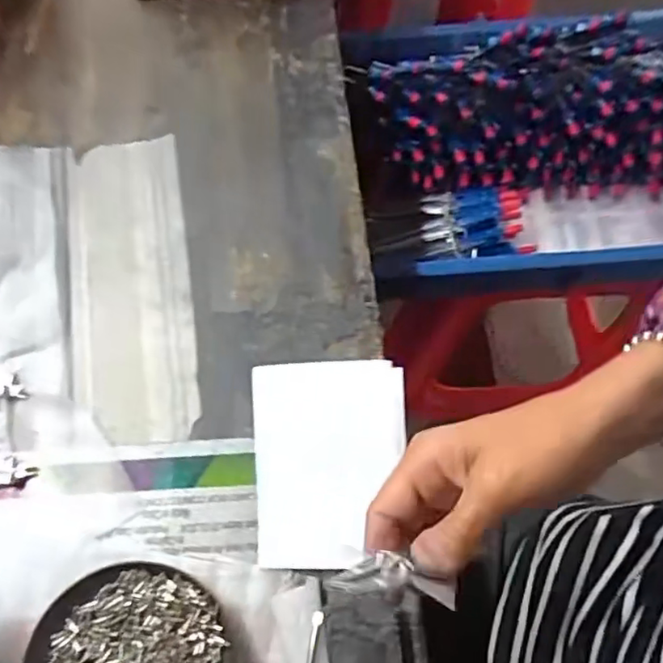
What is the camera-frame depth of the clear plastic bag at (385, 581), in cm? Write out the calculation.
Edge pixels: (329, 578), (455, 600)
Physical size across the view ≈ 5.6 cm
Size in pixels = √((455 − 329)² + (600 − 578)²) = 128 px
Focal length ≈ 580 px
Depth = focal length × physical size ÷ size in pixels = 580 × 5.6 ÷ 128 = 25.4 cm
